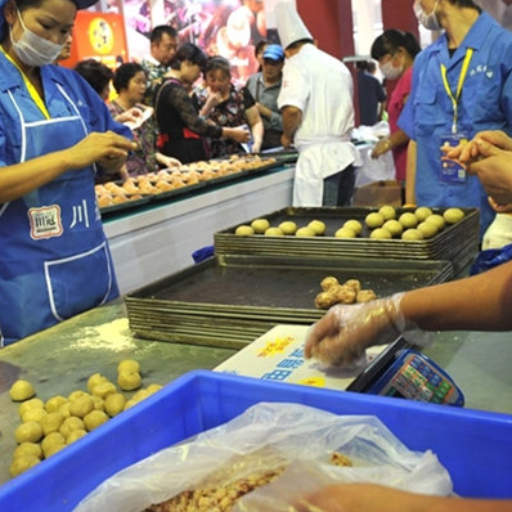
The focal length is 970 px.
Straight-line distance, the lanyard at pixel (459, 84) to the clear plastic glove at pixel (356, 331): 1.56 m.
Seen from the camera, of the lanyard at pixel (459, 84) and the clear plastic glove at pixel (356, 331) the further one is the lanyard.
